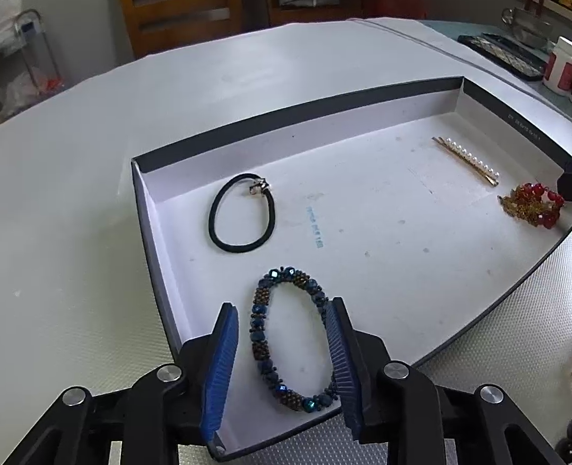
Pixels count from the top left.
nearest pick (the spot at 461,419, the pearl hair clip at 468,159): the spot at 461,419
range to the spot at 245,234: 18.9 centimeters
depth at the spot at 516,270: 16.4 centimeters
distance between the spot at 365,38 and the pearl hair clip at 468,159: 30.5 centimeters
